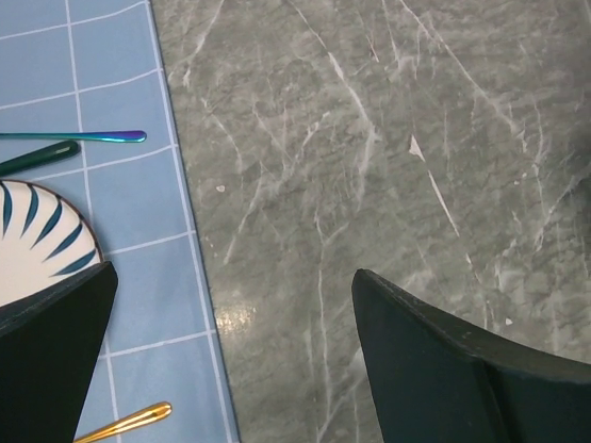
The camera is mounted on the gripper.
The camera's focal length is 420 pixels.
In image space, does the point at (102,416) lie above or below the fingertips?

below

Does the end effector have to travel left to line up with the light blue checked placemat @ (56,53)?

yes

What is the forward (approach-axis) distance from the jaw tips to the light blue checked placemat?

0.308 m

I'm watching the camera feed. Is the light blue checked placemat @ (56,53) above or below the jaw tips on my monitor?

above

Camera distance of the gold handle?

0.312 m

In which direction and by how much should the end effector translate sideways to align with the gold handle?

left by 0.063 m

